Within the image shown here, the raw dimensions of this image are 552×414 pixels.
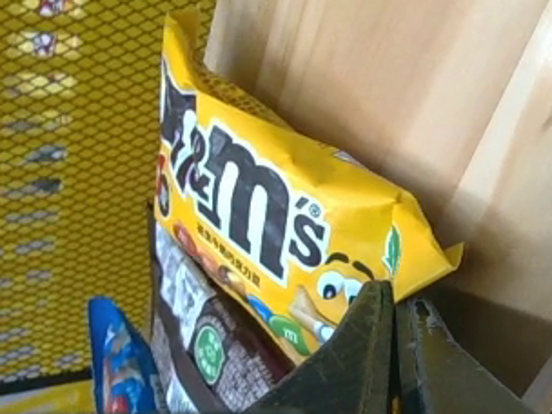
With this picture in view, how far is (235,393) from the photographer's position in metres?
0.199

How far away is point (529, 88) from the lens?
11.8cm

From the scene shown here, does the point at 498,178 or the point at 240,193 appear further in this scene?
the point at 240,193

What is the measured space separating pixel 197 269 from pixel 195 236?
0.032m

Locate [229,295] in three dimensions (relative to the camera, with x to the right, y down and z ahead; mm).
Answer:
(-13, 25, 209)

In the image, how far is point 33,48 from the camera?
0.259m

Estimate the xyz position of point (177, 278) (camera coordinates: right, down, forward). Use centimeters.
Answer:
(-3.0, 2.3, 23.5)

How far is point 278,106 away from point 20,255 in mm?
164

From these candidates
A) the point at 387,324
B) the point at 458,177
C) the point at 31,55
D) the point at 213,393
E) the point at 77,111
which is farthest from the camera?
the point at 77,111

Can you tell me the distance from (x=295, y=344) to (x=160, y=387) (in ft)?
0.316

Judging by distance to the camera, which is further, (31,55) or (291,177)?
(31,55)

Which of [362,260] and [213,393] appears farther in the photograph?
[213,393]

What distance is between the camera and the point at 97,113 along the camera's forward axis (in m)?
0.289

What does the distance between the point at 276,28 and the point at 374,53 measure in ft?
0.141

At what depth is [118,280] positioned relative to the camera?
13.79 inches

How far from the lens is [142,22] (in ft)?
0.895

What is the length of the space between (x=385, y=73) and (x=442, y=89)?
0.062ft

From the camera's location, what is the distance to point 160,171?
0.685 feet

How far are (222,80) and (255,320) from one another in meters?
0.065

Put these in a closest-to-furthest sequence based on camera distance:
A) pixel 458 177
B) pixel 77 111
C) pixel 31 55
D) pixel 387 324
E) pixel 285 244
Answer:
pixel 387 324 < pixel 458 177 < pixel 285 244 < pixel 31 55 < pixel 77 111

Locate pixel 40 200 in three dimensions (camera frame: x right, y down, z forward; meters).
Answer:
(-0.091, -0.003, 0.301)

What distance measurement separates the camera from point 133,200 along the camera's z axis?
325mm

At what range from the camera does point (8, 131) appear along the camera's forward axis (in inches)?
10.72
